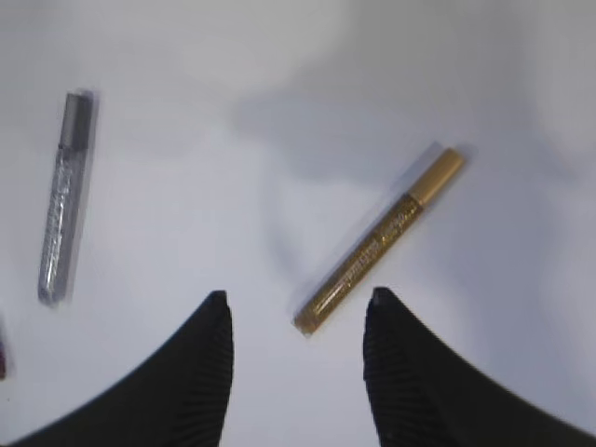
lens-to-gold glue located at <381, 241> distance: 248 millimetres
3D distance between the silver-blue glue located at <62, 197> and the gold glue located at <381, 241>: 192 millimetres
the silver-blue glue located at <62, 197> camera distance: 279 millimetres
